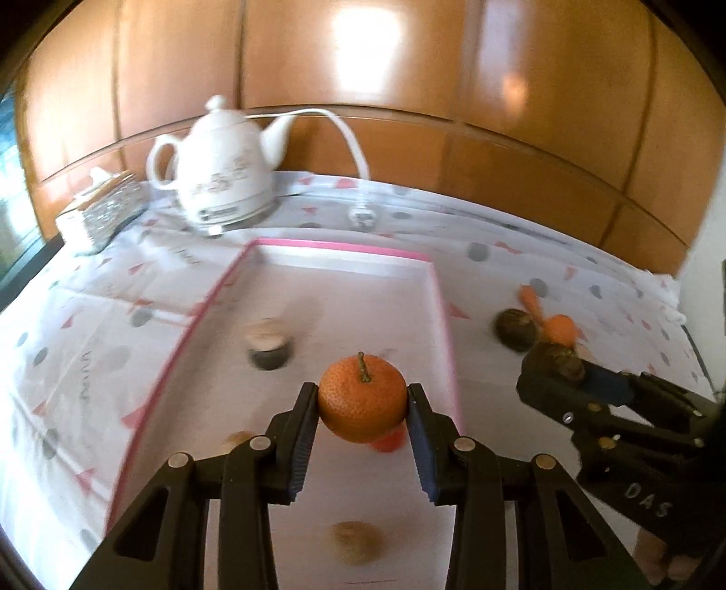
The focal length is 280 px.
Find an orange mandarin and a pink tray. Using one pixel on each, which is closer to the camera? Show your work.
Orange mandarin: pixel (360, 396), depth: about 10.3 cm
Pink tray: pixel (442, 326), depth: about 20.2 cm
Compare the depths: 10.3 < 20.2
Closer: orange mandarin
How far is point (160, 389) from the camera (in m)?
0.145
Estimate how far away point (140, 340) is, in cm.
20.3
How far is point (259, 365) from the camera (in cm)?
19.0
